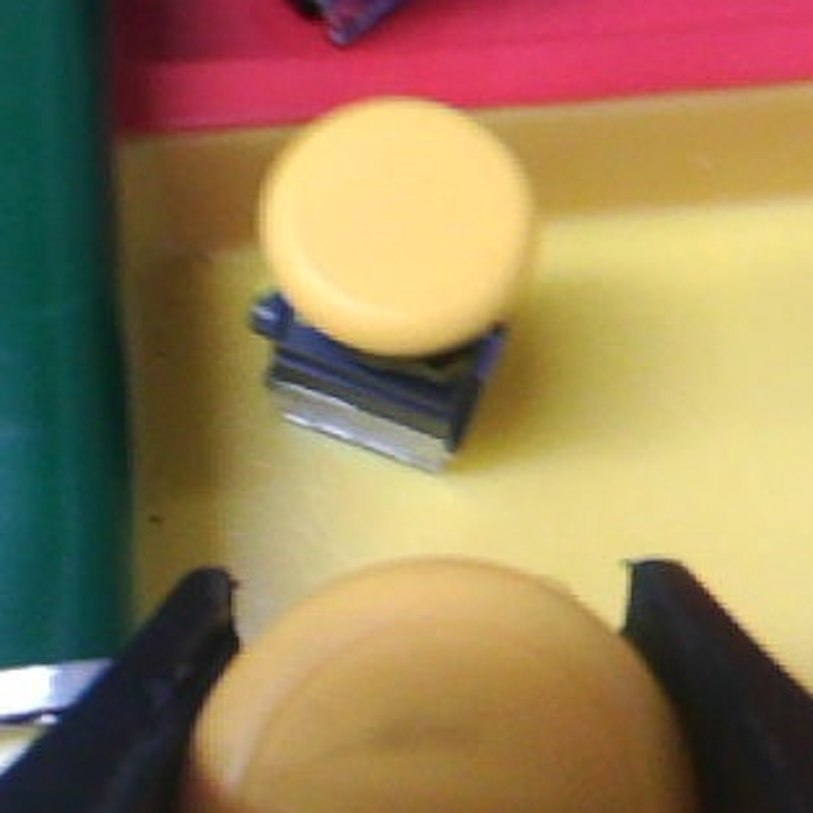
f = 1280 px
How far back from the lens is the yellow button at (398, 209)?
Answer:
Approx. 17.6 cm
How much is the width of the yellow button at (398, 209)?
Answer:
Approx. 3.8 cm
